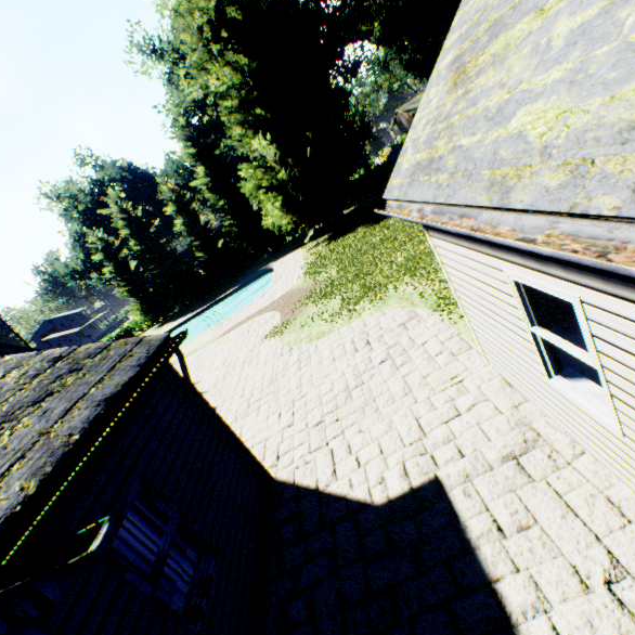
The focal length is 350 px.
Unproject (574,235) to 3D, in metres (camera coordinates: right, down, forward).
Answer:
(1.49, -0.47, 2.01)

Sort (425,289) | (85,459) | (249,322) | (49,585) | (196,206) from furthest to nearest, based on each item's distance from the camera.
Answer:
(196,206)
(249,322)
(425,289)
(85,459)
(49,585)

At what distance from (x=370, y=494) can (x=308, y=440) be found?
7.27ft

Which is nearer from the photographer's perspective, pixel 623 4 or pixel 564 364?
pixel 623 4

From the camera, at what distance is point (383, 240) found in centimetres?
1769

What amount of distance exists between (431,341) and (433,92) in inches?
191

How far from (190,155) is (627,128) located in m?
39.1

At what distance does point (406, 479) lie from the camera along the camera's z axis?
17.1 feet

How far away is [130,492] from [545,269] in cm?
481

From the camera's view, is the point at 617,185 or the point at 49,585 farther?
the point at 49,585

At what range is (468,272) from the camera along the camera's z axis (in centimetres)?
469

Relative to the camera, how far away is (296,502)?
6.02 m

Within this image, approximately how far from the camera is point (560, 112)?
2.22m

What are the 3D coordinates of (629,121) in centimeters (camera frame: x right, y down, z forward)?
(153, -96, 172)

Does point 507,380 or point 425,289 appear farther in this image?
point 425,289

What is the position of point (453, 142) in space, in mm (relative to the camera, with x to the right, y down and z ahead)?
(1455, -1868, 3730)

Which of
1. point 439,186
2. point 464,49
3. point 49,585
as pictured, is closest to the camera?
point 49,585

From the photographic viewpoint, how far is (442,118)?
429 centimetres

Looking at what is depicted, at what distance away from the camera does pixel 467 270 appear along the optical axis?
468cm

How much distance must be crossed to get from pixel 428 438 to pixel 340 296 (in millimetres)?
8925

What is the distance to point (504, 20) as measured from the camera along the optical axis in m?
3.48

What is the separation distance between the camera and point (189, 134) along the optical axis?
3520cm

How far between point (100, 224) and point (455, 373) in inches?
2205
